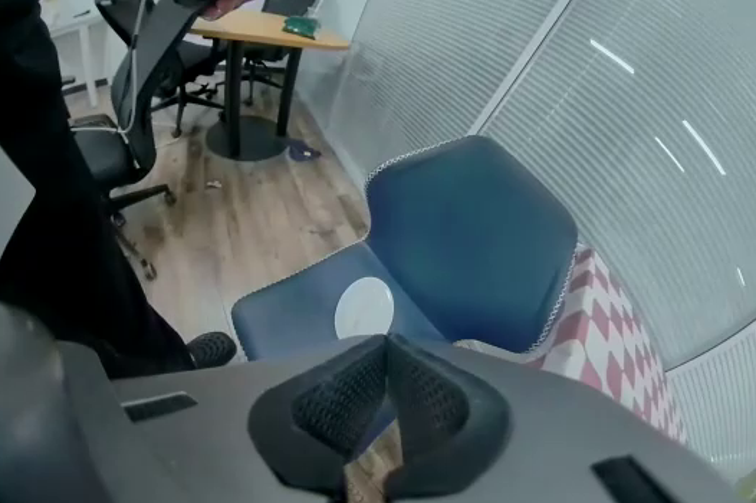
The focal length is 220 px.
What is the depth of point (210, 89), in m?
1.390
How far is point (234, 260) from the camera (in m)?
0.872
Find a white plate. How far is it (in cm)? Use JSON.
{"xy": [364, 306], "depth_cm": 49.7}
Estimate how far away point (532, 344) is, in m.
0.337
